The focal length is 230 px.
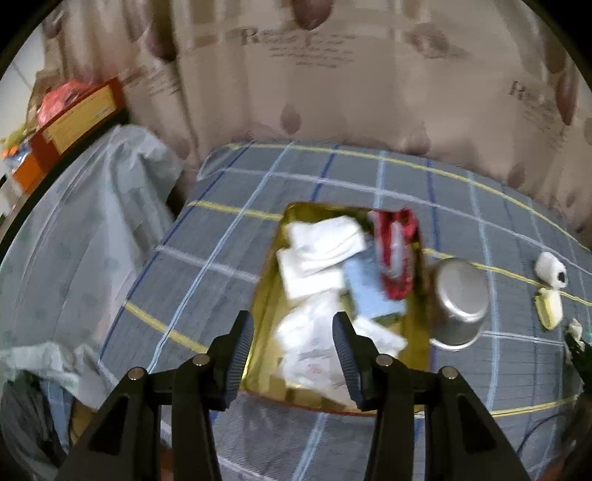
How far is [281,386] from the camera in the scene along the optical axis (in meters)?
0.207

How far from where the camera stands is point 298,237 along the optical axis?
0.241 meters

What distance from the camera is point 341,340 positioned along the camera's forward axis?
0.100 meters

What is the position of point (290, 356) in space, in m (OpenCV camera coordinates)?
(-0.001, 0.097, 0.200)

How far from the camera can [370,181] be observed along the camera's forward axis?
0.383 meters

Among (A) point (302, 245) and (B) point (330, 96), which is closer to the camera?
(A) point (302, 245)

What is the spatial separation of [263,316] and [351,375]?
182 millimetres

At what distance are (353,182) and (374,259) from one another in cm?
18.9

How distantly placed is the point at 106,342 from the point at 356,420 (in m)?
0.353

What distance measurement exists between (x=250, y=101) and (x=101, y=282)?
690 mm

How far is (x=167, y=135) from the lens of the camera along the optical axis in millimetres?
442

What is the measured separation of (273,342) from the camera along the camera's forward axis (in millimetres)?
236

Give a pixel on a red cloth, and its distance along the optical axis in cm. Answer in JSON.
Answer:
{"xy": [396, 252], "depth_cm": 20.5}

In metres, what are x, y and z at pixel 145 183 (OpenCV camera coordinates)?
(-0.493, -0.241, 0.620)

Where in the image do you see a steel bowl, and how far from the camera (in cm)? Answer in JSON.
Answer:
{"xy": [461, 296], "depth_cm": 20.1}

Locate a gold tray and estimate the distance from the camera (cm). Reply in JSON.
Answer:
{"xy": [265, 296], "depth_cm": 24.4}

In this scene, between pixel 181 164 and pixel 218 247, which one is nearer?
pixel 218 247

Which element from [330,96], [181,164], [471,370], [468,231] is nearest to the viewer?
[471,370]

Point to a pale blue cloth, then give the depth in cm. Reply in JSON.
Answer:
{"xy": [370, 289], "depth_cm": 22.6}

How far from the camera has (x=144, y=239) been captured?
0.688 m

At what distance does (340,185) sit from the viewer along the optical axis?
38.2 centimetres
